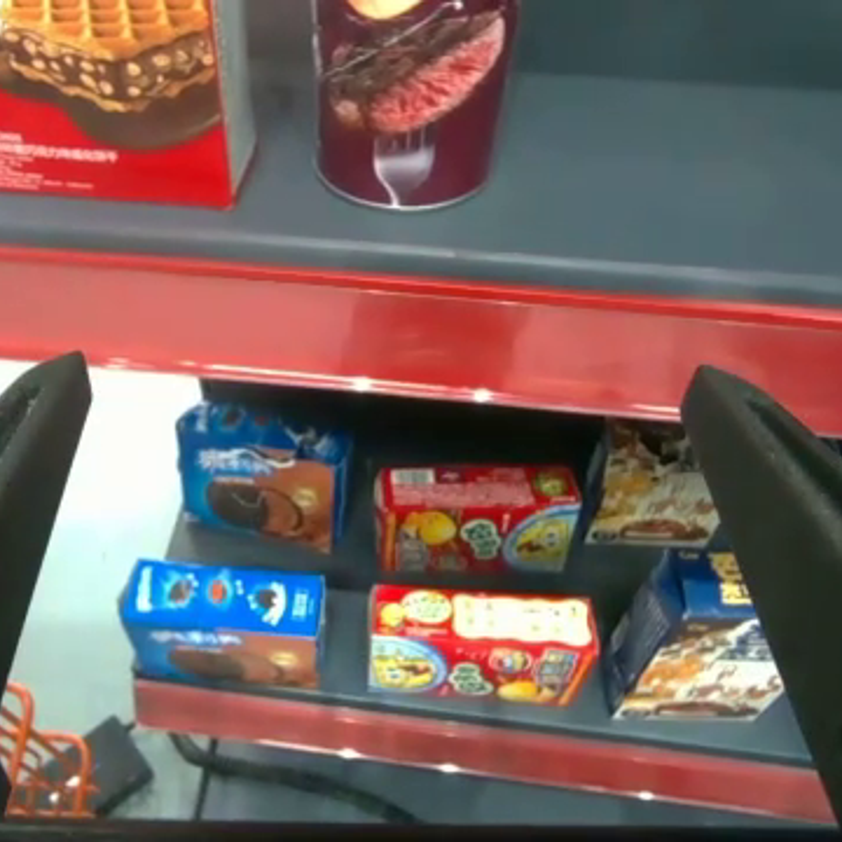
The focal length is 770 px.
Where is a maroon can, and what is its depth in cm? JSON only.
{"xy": [410, 54], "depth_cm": 23.2}
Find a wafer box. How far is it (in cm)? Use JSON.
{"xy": [94, 85], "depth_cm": 24.4}
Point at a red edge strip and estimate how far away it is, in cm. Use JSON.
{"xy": [630, 770], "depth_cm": 55.1}
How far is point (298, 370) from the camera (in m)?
0.268
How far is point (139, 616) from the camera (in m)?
0.516
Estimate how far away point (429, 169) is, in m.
0.258
